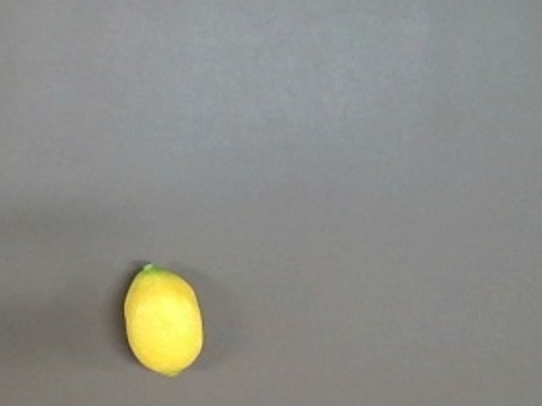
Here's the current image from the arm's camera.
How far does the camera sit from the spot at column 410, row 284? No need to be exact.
659 millimetres
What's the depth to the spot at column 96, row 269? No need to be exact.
611 millimetres
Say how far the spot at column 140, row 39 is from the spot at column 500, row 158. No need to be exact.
313 millimetres
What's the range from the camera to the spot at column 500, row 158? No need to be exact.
660 millimetres
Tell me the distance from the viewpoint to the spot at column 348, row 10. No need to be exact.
624 millimetres
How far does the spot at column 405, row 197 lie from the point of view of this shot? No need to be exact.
650 millimetres
